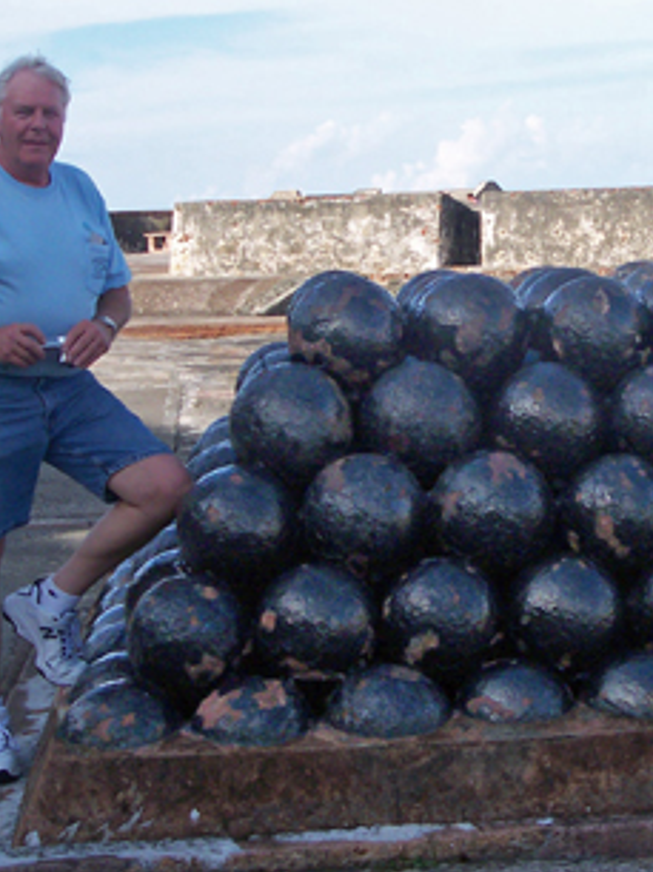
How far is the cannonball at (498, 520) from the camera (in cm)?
289.8
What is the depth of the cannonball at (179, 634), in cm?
276.6
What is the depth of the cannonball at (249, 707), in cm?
269.7
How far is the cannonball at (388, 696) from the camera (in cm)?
272.9
